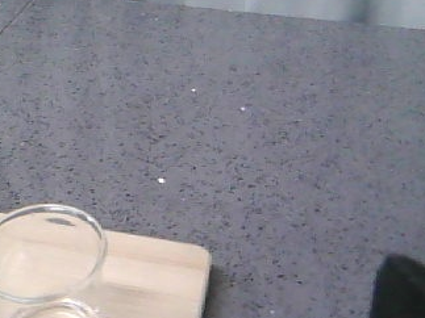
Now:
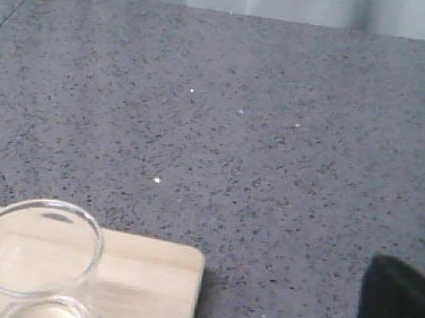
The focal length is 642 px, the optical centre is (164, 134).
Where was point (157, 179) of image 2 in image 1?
[161, 179]
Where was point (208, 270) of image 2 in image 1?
[215, 268]
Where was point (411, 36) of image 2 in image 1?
[411, 26]
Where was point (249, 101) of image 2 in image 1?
[251, 98]
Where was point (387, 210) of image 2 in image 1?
[393, 201]
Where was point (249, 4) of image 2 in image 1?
[248, 1]
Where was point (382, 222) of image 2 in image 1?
[388, 214]
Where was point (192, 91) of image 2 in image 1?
[194, 90]
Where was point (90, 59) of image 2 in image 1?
[90, 63]
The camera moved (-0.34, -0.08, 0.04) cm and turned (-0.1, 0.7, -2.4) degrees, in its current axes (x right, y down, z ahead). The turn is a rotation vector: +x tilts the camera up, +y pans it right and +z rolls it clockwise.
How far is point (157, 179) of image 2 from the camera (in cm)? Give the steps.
Match in image 1: (161, 179)
Lens distortion: small
Corrected for the turn = (161, 179) rotated by (0.1, -0.7, 2.4) degrees = (151, 178)
Parallax in x = 151 - 157 = -6 px, too small to triangulate
Estimated depth ~ 39.5 cm
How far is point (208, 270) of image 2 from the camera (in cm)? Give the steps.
Match in image 1: (215, 268)
Lens distortion: small
Corrected for the turn = (215, 268) rotated by (0.1, -0.7, 2.4) degrees = (201, 269)
Parallax in x = 201 - 208 = -7 px, too small to triangulate
Estimated depth ~ 33.7 cm
